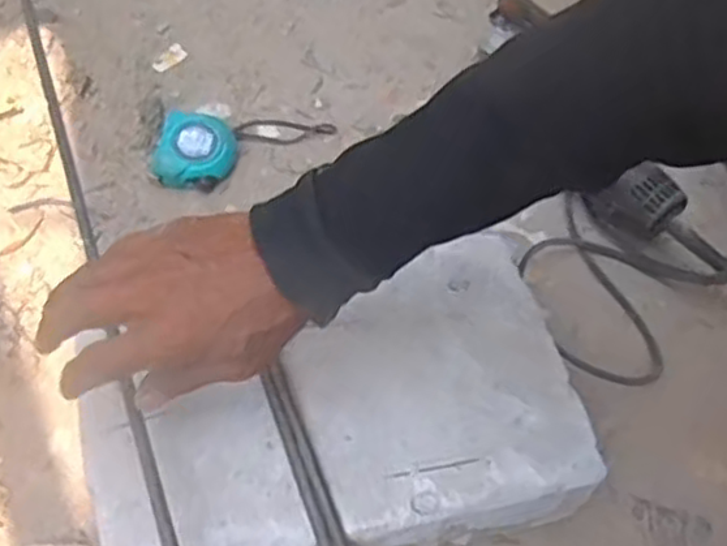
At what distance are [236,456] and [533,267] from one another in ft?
1.053

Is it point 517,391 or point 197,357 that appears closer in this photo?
point 197,357

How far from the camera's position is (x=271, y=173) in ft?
2.525

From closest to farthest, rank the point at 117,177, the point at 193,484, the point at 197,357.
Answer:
the point at 197,357
the point at 193,484
the point at 117,177

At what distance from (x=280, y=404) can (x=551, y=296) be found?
0.924 ft

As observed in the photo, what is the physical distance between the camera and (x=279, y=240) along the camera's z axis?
41.4 centimetres

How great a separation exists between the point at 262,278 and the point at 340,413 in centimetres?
16.4

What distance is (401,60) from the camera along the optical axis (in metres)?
0.858

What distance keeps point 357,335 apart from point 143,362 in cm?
19.5

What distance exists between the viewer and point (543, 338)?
59.6 centimetres

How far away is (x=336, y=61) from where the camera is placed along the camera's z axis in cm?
85.3

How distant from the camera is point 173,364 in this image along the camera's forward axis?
1.381 feet

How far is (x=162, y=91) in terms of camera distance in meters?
0.817

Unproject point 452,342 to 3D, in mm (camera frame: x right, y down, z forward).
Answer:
(62, 48, 586)

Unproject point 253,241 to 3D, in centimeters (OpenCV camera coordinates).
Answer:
(-5.6, -1.6, 42.5)

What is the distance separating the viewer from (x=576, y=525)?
24.67 inches

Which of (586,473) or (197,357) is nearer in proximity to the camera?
(197,357)

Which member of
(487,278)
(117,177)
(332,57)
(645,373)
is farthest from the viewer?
(332,57)

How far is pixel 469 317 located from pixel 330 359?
0.105 meters

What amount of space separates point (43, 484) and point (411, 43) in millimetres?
546

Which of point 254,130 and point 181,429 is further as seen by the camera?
point 254,130

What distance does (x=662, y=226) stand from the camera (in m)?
0.712

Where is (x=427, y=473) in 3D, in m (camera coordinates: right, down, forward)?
(0.041, 0.127, 0.537)
